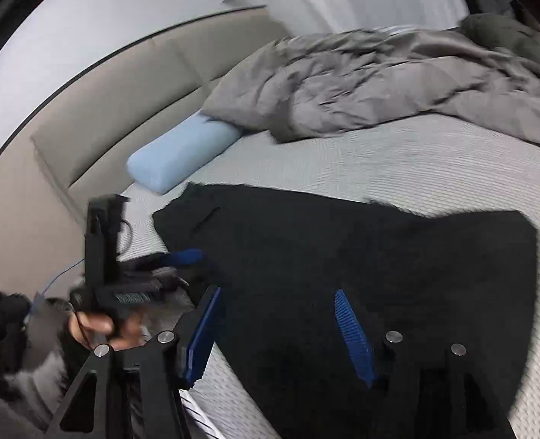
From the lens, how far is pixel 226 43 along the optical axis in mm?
1146

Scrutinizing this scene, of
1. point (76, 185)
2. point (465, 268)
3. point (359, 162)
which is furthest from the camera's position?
point (76, 185)

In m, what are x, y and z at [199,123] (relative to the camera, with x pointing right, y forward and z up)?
(-0.262, 0.795, 0.360)

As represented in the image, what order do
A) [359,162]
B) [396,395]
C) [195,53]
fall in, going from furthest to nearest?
[195,53] > [359,162] > [396,395]

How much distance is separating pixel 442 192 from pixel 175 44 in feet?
4.68

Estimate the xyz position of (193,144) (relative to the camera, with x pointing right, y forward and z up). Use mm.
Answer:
(-270, 767, 268)

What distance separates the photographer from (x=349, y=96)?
52.8 cm

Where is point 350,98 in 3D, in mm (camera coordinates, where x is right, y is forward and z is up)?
(207, 522, 317)

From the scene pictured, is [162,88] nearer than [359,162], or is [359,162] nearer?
[359,162]

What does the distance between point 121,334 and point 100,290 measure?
0.177 feet

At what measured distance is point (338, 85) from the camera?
1.884 feet

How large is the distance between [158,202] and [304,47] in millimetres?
705

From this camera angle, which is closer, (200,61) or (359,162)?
(359,162)

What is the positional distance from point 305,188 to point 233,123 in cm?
53.7

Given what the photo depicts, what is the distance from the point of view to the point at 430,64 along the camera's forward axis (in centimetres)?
38.9

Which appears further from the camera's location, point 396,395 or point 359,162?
point 359,162

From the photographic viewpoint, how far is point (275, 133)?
0.63 m

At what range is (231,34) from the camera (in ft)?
3.73

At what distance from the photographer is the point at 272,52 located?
0.69 metres

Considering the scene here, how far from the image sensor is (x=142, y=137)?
996 mm

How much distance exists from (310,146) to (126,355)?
562 mm

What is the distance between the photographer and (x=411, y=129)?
0.42 metres

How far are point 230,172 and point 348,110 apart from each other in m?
0.35
